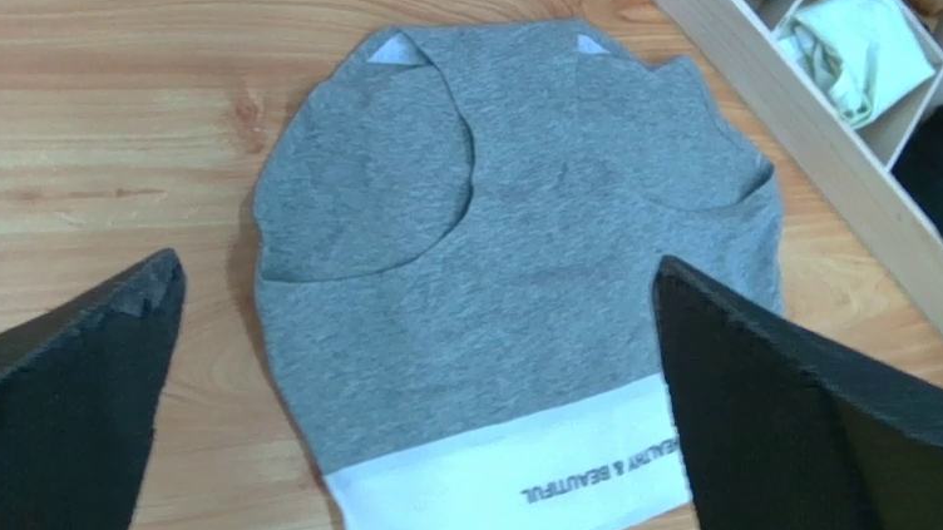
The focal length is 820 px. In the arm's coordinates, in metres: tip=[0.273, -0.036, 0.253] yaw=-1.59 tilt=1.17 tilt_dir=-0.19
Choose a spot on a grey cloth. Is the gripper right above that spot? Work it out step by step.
Grey cloth: at (494, 169)
Where the gripper would land: (219, 342)
Error right in the image ≈ 0.140 m
Error up in the image ≈ 0.095 m
Image right, in the arm's axes = (cos(yaw), sin(yaw)) = (cos(-1.59), sin(-1.59)) = (-0.019, -1.000)
Image up, in the arm's axes = (-sin(yaw), cos(yaw)) = (1.000, -0.019)
Move = error right × image right + error up × image up = 0.140 × (-0.019, -1.000) + 0.095 × (1.000, -0.019) = (0.092, -0.142) m
New position = tip + move = (0.273, -0.036) + (0.092, -0.142) = (0.365, -0.178) m
Length of the move = √(0.092² + (-0.142)²) = 0.169 m
Lined up (within 0.02 m)? 0.169 ≥ 0.02, so no
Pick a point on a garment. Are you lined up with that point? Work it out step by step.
Garment: at (852, 44)
Where the gripper would land: (219, 342)
Error right in the image ≈ 0.362 m
Error up in the image ≈ 0.185 m
Image right, in the arm's axes = (cos(yaw), sin(yaw)) = (cos(-1.59), sin(-1.59)) = (-0.019, -1.000)
Image up, in the arm's axes = (-sin(yaw), cos(yaw)) = (1.000, -0.019)
Move = error right × image right + error up × image up = 0.362 × (-0.019, -1.000) + 0.185 × (1.000, -0.019) = (0.178, -0.366) m
New position = tip + move = (0.273, -0.036) + (0.178, -0.366) = (0.451, -0.402) m
Length of the move = √(0.178² + (-0.366)²) = 0.407 m
Lined up (within 0.02 m)? 0.407 ≥ 0.02, so no
